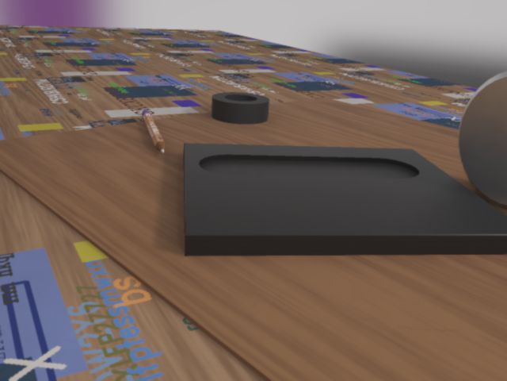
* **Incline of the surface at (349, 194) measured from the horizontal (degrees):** 0
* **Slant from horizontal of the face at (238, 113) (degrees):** 90
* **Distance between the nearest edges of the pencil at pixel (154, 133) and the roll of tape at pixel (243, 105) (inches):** 2.3
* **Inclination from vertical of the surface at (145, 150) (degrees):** 90
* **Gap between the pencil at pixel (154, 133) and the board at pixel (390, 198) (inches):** 0.5
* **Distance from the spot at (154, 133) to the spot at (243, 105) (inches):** 4.1
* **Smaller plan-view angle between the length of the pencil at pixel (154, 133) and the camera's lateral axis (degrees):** 73
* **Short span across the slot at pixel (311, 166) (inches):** 1.7
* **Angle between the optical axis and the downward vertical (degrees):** 69
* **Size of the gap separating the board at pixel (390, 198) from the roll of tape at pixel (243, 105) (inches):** 4.1
